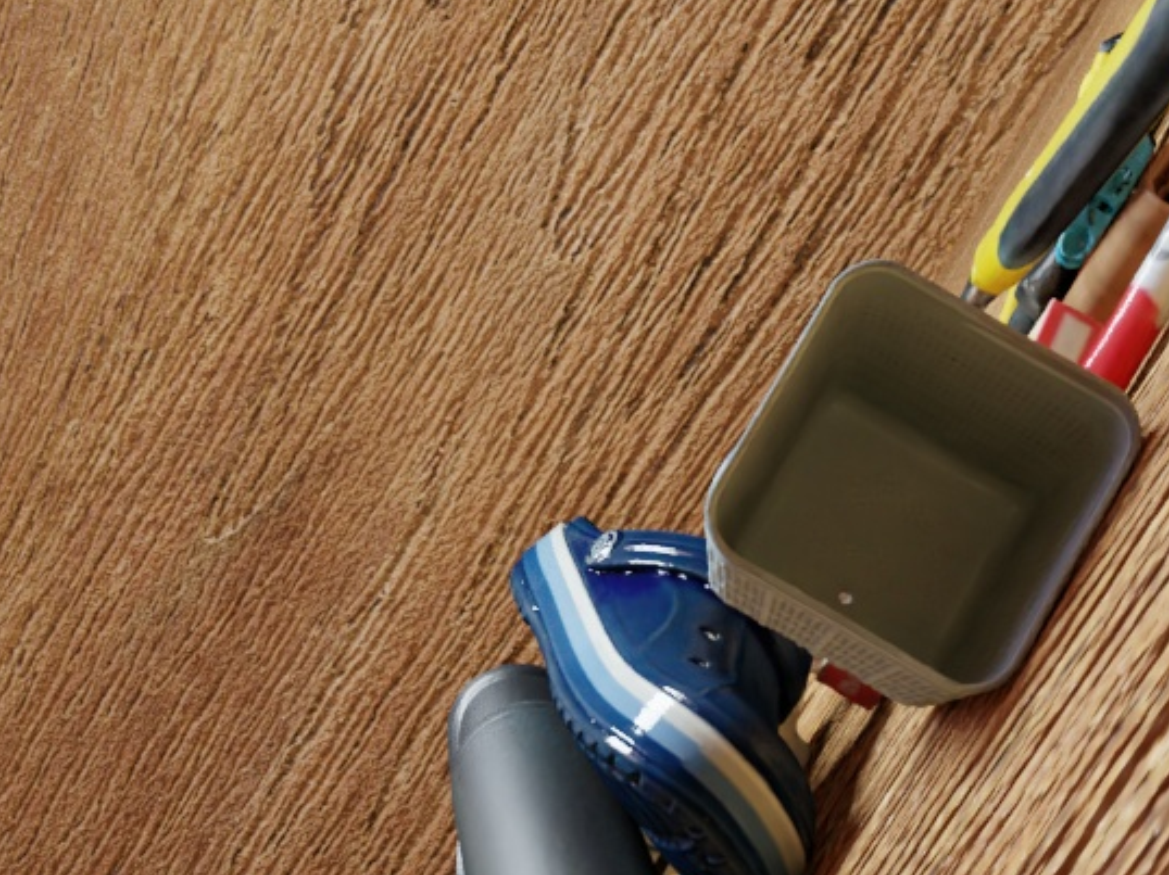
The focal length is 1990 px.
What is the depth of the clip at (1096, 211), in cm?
75.0
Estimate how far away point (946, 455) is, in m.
0.514
